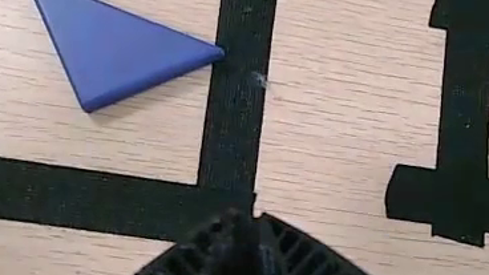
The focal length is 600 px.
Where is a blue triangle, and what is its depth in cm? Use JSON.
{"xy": [118, 48], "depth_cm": 18.8}
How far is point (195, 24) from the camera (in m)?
0.20
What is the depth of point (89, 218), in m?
0.19
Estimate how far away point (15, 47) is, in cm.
19.2
